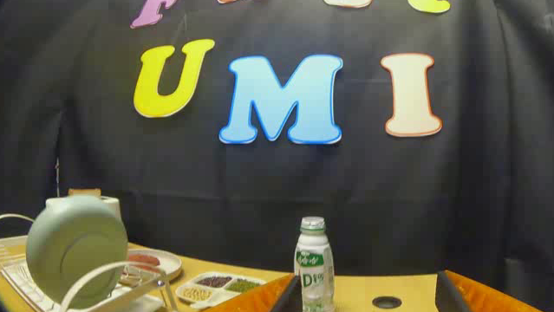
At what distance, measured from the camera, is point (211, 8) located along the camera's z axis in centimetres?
92.6

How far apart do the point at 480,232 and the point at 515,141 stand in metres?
0.31

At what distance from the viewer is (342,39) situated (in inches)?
31.58

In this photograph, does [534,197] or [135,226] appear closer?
[534,197]

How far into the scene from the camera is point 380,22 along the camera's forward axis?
789 millimetres

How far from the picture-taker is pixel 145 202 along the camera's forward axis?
844mm

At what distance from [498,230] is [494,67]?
56.2cm

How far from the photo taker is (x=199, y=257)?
0.78m

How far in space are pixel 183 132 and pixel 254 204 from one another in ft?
1.10

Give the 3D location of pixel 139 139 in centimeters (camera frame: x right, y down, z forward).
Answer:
(-47.8, -6.3, 88.3)

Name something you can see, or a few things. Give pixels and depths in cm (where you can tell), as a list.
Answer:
- small white bottle [314, 269]: 37.1 cm
- pale green plate [74, 249]
- small dish [156, 262]: 60.7 cm
- white wire dish rack [95, 307]

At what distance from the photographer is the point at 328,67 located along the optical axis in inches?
31.21

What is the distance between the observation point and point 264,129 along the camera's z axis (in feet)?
2.62

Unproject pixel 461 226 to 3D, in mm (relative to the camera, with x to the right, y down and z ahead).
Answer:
(482, 222, 620)

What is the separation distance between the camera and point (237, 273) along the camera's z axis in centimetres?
61.3

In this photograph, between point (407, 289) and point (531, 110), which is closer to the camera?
point (407, 289)

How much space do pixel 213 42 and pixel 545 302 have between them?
1.30 metres

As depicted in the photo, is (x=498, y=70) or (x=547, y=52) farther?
(x=498, y=70)
